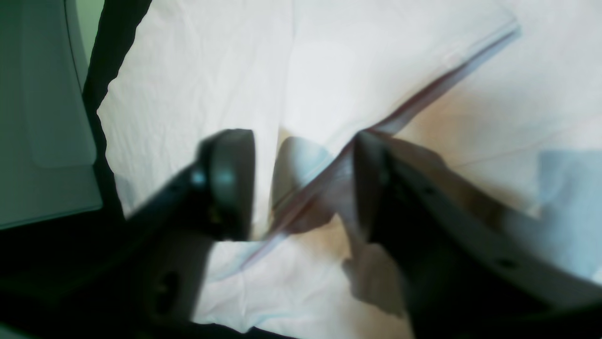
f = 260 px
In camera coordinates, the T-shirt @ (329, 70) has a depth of 15.4cm.
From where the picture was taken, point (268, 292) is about 21.6cm away.
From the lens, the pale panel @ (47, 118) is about 51.5cm away.
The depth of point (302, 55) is 16.6cm.
